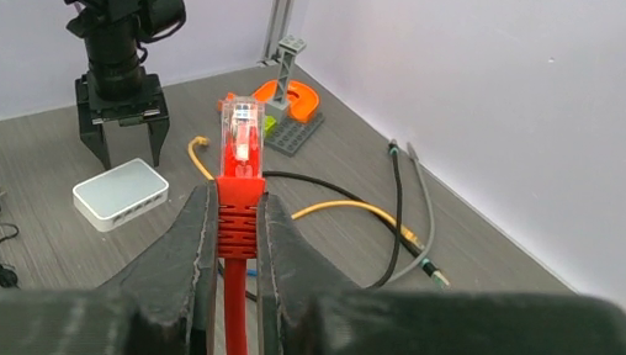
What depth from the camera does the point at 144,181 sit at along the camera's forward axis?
660 millimetres

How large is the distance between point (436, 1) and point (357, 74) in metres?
0.200

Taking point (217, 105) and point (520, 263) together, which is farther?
point (217, 105)

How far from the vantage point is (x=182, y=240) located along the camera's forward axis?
0.101 m

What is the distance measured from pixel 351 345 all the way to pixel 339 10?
0.933 meters

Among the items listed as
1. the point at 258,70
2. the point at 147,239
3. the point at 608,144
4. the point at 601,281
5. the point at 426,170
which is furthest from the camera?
the point at 258,70

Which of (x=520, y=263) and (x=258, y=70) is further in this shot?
(x=258, y=70)

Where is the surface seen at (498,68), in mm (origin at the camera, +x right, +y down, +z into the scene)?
(244, -147, 733)

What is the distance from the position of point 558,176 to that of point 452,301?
74.5cm

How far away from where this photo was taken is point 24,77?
0.767m

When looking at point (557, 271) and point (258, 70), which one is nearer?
point (557, 271)

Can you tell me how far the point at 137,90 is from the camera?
0.614 m

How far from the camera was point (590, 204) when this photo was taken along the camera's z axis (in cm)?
69.6

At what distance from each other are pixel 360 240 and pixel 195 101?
0.358 meters

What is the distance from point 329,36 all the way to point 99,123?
48.8cm

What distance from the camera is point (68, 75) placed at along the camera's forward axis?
2.671 feet

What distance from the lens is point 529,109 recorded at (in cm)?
72.0

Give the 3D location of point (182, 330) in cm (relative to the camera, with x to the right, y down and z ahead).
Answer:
(-1.6, 1.9, 6.5)

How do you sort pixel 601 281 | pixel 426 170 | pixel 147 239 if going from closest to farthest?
pixel 147 239 < pixel 601 281 < pixel 426 170

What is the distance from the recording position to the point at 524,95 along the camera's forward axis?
718 millimetres

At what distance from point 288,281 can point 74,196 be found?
0.605 m

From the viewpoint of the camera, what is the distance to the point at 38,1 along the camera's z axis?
71.0 centimetres

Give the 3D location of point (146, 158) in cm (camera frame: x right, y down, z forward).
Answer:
(-22.5, -2.6, 69.6)
